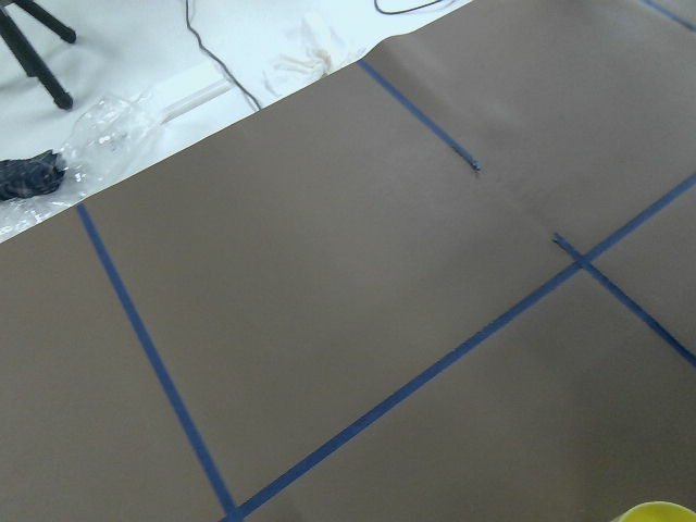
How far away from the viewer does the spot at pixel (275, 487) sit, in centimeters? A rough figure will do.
42 centimeters
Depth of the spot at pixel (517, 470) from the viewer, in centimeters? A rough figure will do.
42 centimeters
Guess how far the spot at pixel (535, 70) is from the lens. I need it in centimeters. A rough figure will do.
66 centimeters
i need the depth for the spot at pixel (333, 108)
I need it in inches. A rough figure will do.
25 inches
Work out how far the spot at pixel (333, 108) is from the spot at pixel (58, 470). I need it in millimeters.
489 millimeters
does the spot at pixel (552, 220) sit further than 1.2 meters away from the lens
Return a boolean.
False
